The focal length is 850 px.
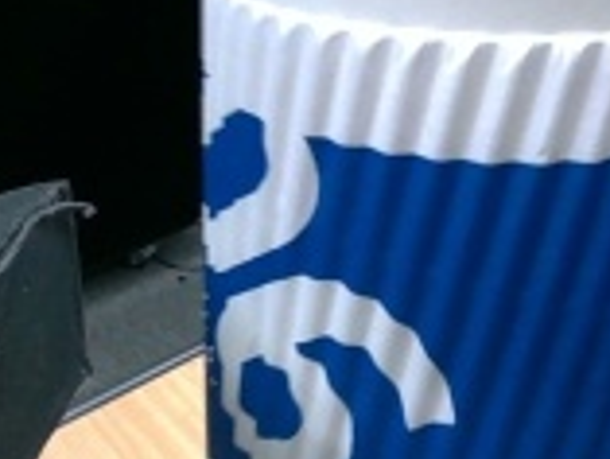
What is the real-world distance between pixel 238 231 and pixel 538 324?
0.098ft

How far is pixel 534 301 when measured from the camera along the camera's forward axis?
70mm

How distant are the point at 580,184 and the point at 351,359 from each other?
0.085 ft

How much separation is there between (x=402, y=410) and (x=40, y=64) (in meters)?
1.358

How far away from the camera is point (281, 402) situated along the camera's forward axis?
0.085m

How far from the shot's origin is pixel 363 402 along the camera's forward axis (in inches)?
3.08

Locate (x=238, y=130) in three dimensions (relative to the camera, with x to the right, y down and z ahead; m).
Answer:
(-0.006, -0.009, 0.079)

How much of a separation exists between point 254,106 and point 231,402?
35mm

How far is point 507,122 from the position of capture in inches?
2.52

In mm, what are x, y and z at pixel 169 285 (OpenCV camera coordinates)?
(-251, 103, 1624)

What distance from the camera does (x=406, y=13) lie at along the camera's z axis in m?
0.064

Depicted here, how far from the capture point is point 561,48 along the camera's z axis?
0.062 meters

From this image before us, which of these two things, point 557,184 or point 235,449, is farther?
point 235,449

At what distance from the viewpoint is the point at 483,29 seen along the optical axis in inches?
2.46

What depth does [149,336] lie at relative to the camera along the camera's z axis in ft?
4.906

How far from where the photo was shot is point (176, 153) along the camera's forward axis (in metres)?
1.584

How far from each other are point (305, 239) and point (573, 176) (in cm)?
2.4

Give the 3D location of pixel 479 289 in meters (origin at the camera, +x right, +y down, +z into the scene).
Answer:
(0.015, 0.005, 0.070)
